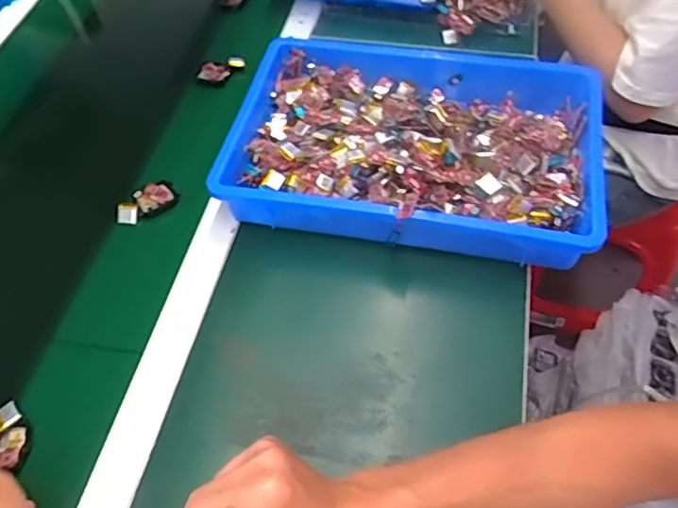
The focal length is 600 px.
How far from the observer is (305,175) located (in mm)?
592

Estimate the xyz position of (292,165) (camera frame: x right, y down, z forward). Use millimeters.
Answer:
(-47, -89, 607)

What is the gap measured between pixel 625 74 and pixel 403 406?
50.0 centimetres

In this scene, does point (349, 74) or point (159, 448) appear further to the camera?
point (349, 74)

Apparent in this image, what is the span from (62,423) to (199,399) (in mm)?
123

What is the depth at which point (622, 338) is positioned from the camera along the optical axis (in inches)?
33.65

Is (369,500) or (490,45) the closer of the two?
(369,500)

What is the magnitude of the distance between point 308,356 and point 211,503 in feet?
0.60

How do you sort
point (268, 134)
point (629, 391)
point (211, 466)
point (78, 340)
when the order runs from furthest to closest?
point (629, 391)
point (268, 134)
point (78, 340)
point (211, 466)

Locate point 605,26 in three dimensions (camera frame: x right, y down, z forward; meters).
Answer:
(0.344, -0.293, 0.774)

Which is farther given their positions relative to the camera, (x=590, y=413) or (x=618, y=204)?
(x=618, y=204)

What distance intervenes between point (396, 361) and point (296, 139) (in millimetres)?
260

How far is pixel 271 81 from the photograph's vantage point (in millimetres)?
696

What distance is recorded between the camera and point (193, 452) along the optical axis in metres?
0.49

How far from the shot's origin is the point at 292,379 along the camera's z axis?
52.3cm

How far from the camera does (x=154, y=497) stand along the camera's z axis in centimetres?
47.1

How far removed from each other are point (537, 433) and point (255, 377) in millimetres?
235

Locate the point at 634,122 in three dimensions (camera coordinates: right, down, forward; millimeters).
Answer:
(400, -179, 813)

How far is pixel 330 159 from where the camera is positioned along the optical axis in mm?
591

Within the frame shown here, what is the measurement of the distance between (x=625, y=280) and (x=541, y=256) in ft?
3.25

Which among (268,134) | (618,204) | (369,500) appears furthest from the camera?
(618,204)

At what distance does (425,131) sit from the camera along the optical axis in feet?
2.01

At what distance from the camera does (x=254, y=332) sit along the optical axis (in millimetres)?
546
